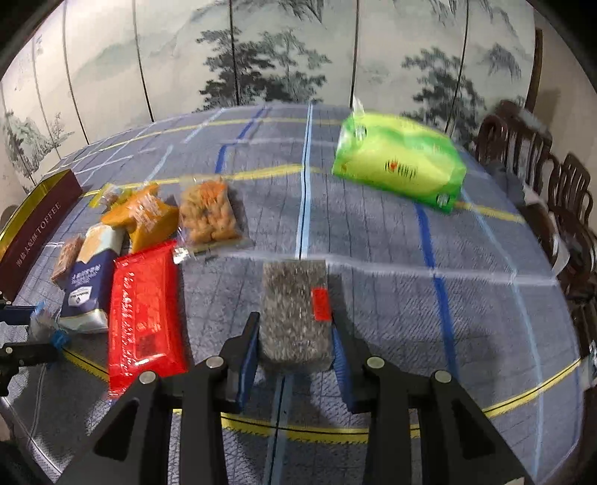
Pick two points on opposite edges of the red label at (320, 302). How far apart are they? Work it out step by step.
Real span ≈ 1.7 cm
Opposite edges: (318, 287), (323, 321)
Span in the image = √((323 - 318)² + (321 - 287)²) = 34 px
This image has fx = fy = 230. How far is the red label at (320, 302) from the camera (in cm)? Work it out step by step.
Depth = focal length · real span / span in the image = 230 · 1.7 / 34 = 11.5 cm
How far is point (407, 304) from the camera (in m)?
0.14
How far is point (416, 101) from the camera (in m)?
0.74
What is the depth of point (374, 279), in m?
0.15
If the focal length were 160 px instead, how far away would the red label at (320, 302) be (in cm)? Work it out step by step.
Depth = focal length · real span / span in the image = 160 · 1.7 / 34 = 8.0 cm
